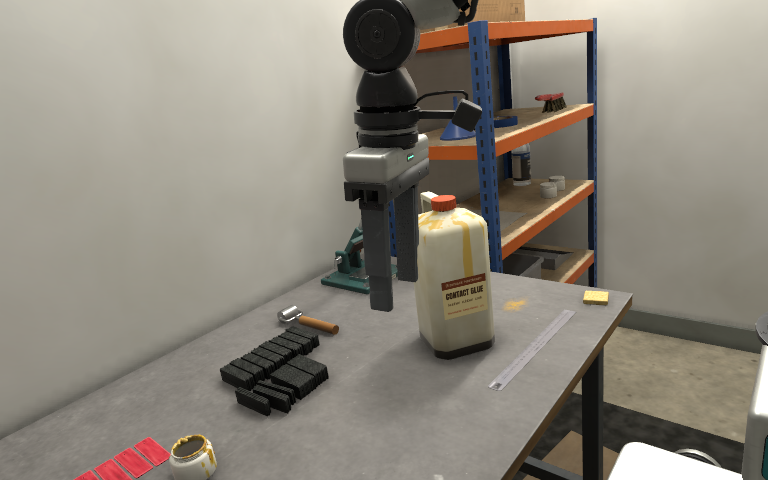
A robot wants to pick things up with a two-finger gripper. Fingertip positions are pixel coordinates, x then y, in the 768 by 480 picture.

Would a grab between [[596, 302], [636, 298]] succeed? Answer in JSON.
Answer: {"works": false, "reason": "finger_hits_object"}

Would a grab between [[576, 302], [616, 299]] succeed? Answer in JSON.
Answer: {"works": true}

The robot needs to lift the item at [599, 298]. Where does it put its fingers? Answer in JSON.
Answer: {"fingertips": [[579, 298], [613, 300]]}

